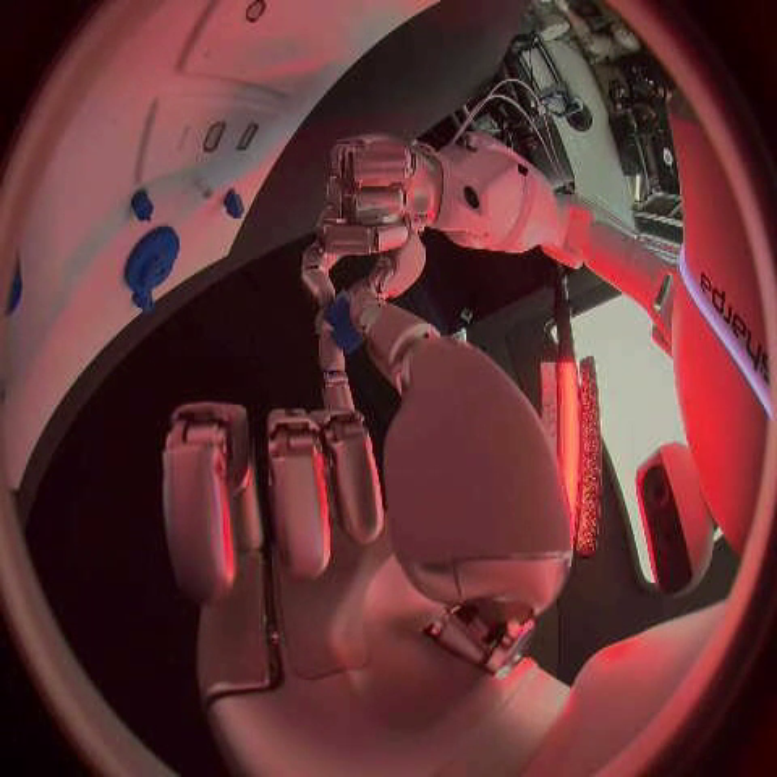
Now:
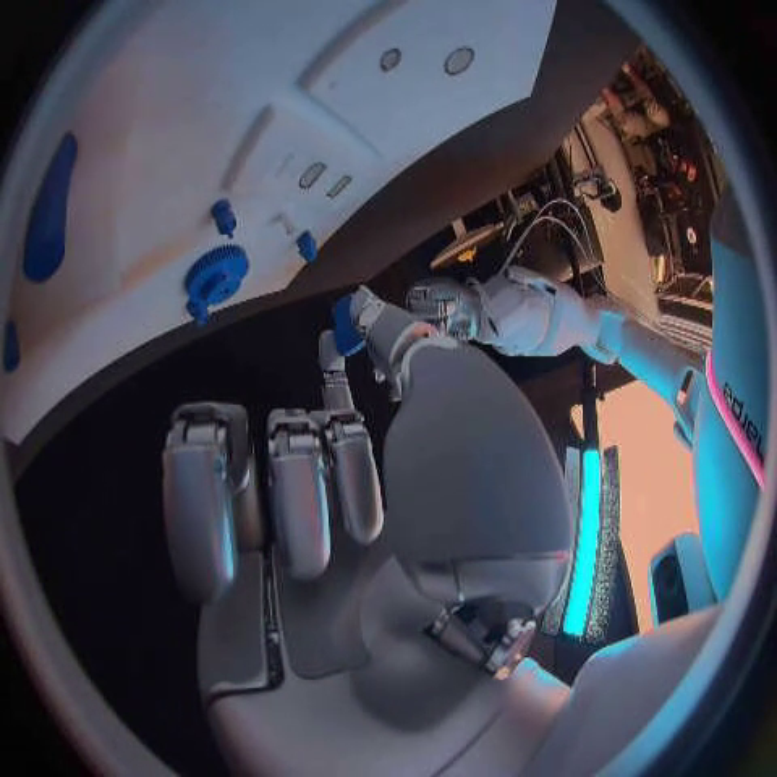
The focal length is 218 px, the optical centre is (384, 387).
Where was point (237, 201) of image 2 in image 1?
[150, 187]
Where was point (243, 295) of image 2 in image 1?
[185, 272]
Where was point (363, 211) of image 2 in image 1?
[287, 154]
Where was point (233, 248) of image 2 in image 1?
[159, 230]
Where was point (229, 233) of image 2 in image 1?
[147, 218]
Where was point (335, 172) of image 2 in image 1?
[238, 125]
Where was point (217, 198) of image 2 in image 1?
[134, 191]
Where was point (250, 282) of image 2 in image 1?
[185, 257]
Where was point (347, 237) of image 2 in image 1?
[279, 184]
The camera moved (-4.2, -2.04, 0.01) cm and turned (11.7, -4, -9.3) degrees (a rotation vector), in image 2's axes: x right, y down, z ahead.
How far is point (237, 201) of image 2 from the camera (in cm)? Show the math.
Match in image 1: (150, 187)
Lens distortion: too large to triangulate
Depth ≈ 10.9 cm
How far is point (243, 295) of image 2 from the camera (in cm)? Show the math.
Match in image 1: (185, 272)
Lens distortion: too large to triangulate
Depth ≈ 24.1 cm
